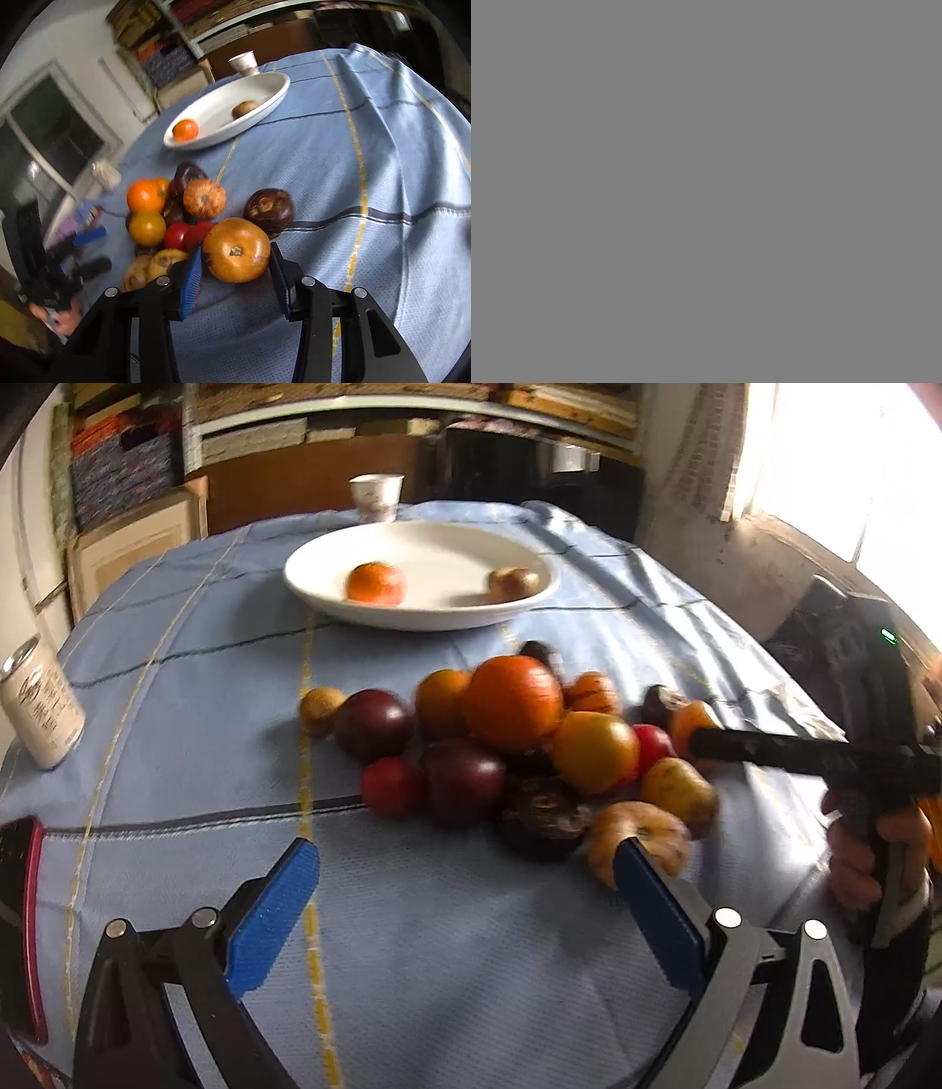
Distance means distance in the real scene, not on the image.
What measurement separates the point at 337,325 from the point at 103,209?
0.524 meters

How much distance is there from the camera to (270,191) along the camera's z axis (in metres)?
0.141

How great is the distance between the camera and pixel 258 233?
113 millimetres

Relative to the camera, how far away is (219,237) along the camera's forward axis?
0.364 feet

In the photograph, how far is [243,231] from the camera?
112 mm

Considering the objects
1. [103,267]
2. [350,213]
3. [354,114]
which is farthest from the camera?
[354,114]

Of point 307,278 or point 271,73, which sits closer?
point 307,278

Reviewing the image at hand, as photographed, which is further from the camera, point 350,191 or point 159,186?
point 159,186

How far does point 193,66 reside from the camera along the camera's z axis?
47.96 inches

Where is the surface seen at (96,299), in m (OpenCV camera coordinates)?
(-0.203, 0.142, 0.173)

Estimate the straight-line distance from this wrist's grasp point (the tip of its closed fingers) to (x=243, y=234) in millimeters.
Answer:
25

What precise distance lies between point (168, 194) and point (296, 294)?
7.27 inches

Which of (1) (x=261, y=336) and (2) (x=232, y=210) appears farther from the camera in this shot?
(2) (x=232, y=210)

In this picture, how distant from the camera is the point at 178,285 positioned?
77 millimetres

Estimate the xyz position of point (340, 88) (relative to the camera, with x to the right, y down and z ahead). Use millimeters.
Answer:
(175, -190, 225)

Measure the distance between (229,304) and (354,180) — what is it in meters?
0.139

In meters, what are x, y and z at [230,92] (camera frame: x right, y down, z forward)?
(-0.013, -0.254, 0.372)

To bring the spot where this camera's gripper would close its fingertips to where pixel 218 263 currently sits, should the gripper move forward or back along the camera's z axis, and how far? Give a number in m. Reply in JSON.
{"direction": "back", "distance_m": 0.023}

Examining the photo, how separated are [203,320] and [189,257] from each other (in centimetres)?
5.7

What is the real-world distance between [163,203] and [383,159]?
0.229 m

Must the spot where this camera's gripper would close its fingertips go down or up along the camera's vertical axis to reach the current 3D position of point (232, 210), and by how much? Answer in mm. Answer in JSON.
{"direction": "up", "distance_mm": 27}

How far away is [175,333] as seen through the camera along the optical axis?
11.0 centimetres

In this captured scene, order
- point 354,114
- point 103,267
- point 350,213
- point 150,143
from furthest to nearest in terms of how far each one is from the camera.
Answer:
point 150,143 > point 354,114 > point 103,267 > point 350,213

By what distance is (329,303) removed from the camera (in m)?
0.060

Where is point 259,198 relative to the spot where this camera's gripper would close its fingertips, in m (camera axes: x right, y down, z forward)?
(0.016, -0.038, 0.011)

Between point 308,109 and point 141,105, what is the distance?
1702mm

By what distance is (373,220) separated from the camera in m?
0.098
